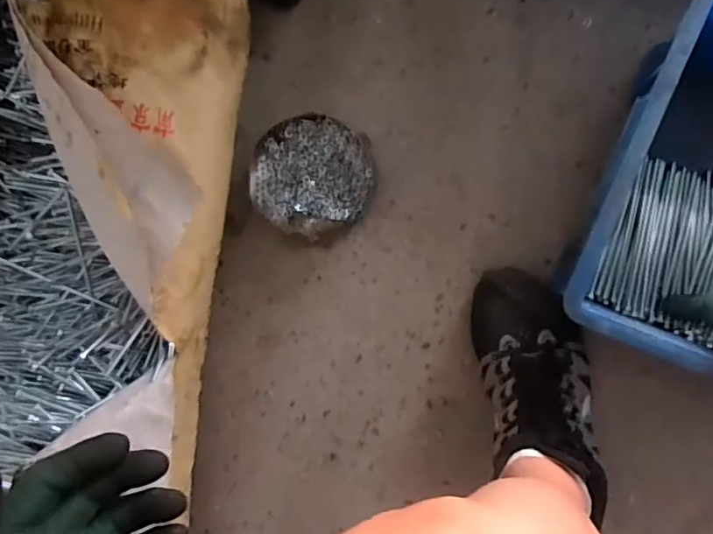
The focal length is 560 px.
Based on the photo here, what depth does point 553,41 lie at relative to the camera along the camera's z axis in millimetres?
576

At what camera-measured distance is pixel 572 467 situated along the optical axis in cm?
50.1

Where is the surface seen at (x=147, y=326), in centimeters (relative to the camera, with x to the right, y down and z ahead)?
(-21.2, 5.9, 58.3)

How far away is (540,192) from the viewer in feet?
1.965

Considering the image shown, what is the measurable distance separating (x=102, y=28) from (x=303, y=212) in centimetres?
27.1

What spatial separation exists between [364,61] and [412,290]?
269mm

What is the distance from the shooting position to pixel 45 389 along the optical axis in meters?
0.603

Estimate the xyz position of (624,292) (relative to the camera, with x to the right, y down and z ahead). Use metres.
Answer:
(0.276, 0.026, 0.572)

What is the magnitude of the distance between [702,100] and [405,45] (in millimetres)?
310

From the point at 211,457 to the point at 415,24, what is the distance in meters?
0.564

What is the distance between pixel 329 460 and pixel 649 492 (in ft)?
1.156

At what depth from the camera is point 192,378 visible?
644 millimetres

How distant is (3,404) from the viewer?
615 mm

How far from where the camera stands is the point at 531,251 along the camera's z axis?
2.001 ft

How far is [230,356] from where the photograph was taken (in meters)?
0.666

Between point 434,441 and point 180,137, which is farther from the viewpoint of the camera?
point 434,441

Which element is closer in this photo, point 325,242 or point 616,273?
point 616,273

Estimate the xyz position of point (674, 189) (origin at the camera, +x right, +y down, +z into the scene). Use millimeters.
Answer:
(327, -80, 565)

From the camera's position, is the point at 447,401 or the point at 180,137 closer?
the point at 180,137

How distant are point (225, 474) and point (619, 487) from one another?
447mm

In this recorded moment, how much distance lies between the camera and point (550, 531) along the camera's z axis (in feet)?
0.841
